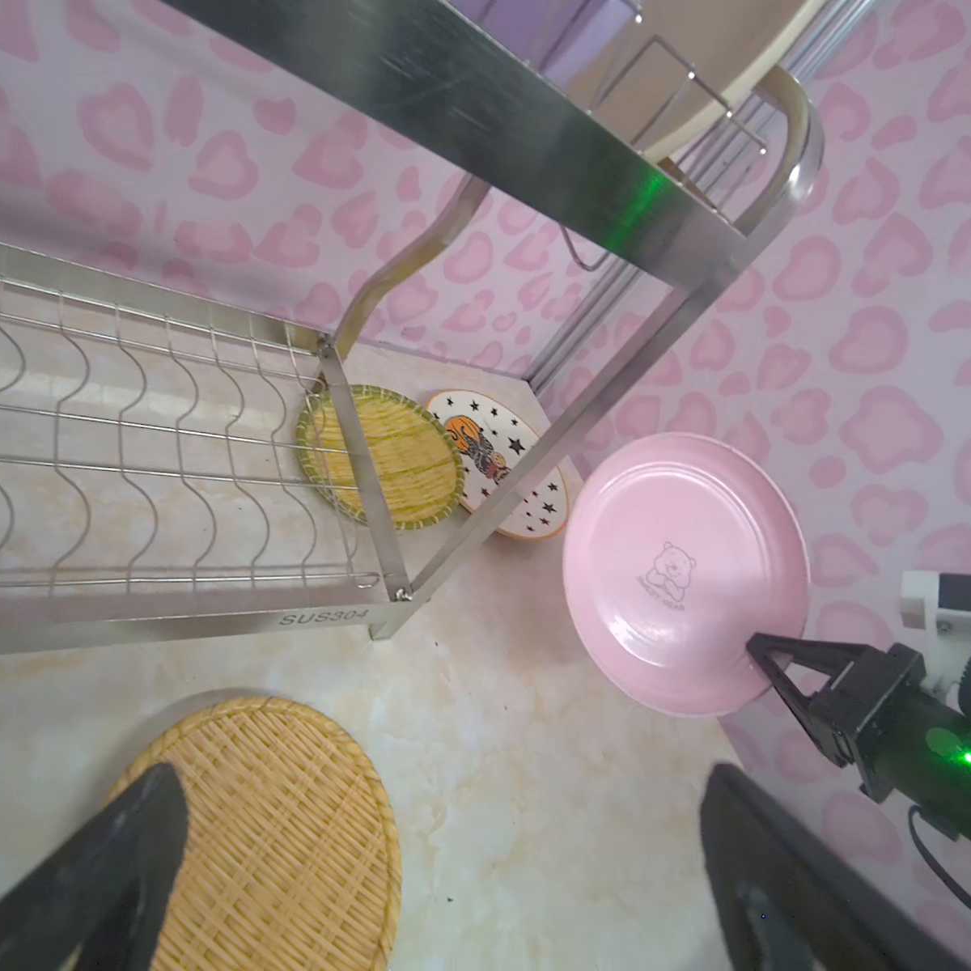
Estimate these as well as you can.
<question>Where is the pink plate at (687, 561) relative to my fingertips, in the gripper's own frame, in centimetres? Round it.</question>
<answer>right: 20 centimetres, down: 16 centimetres, forward: 31 centimetres</answer>
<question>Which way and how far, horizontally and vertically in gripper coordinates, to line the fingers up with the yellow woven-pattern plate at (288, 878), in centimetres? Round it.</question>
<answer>left: 9 centimetres, down: 25 centimetres</answer>
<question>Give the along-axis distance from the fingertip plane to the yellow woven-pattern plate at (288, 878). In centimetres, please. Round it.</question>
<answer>about 12 centimetres</answer>
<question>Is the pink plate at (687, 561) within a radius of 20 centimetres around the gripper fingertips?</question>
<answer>no</answer>
